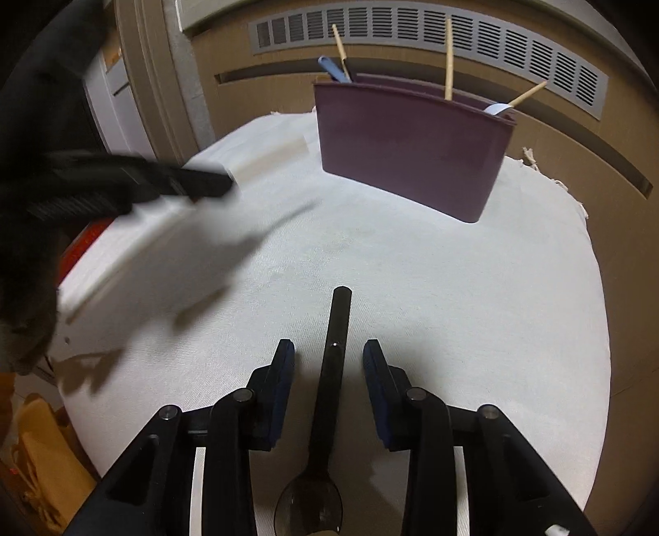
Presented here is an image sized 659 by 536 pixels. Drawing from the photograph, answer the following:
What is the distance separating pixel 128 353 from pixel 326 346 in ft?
0.51

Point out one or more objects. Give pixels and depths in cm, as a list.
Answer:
- black spoon (336, 359): 13.9 cm
- white cloth (453, 289): 16.5 cm

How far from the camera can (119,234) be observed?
0.782 feet

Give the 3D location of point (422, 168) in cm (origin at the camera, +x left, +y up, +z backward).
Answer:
(-8.3, 9.7, -19.6)

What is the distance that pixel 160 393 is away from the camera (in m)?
0.13

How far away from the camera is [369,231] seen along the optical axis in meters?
0.20

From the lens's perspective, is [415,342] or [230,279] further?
[230,279]

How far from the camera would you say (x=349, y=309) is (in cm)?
16.0

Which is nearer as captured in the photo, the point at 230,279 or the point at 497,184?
the point at 230,279

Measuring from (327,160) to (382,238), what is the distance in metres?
0.11

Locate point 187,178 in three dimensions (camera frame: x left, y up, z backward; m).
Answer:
(0.071, 0.051, -0.107)

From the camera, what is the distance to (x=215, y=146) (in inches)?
13.90

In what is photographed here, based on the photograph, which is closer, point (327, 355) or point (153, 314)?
point (327, 355)

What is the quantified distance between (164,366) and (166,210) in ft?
0.65

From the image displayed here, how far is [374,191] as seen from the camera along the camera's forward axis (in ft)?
0.77

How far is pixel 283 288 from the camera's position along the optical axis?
0.572 feet

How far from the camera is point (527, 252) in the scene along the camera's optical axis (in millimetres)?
181
